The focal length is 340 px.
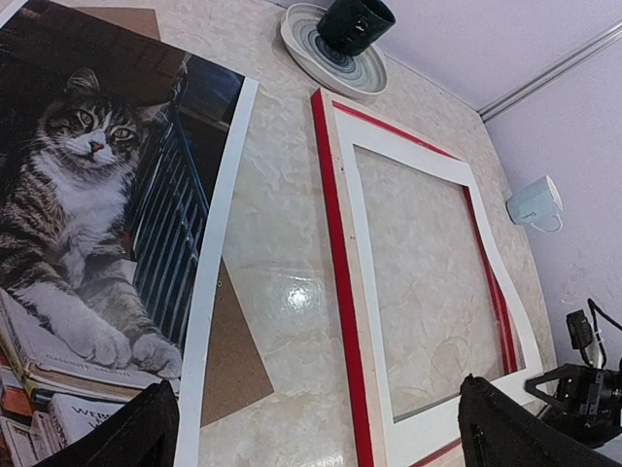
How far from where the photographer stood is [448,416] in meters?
0.336

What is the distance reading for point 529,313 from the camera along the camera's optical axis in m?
0.563

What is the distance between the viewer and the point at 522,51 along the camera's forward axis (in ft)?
2.017

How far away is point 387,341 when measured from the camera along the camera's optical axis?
326 mm

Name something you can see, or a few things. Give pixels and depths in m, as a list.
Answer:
- brown cardboard board [233, 360]: 0.229 m

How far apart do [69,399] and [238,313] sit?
136 millimetres

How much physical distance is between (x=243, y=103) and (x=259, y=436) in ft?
0.980

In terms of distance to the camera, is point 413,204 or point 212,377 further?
point 413,204

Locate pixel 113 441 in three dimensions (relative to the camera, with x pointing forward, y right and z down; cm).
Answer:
(6.0, -4.6, 4.8)

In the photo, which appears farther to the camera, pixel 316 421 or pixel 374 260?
pixel 374 260

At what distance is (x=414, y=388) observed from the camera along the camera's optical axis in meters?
0.323

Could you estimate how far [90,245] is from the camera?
0.658 feet

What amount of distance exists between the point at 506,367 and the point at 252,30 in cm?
60.1

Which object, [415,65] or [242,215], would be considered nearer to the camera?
[242,215]

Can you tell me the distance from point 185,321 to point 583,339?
1.585 ft

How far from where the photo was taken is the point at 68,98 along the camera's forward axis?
21.9cm

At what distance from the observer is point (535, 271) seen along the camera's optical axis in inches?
25.80

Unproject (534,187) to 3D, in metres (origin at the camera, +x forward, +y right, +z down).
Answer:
(0.604, 0.459, -0.096)
